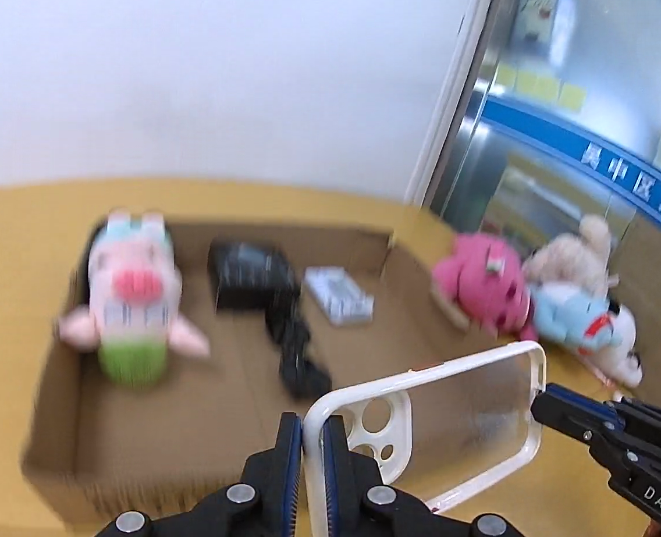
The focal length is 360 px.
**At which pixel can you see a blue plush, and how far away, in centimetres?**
(572, 316), 51.1 centimeters

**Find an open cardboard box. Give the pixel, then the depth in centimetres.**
(124, 484), 13.6 centimeters

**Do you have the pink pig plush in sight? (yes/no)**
Yes.

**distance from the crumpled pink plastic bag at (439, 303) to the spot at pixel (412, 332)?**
I can't find the crumpled pink plastic bag in this picture.

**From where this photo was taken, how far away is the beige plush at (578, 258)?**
55.9 centimeters.

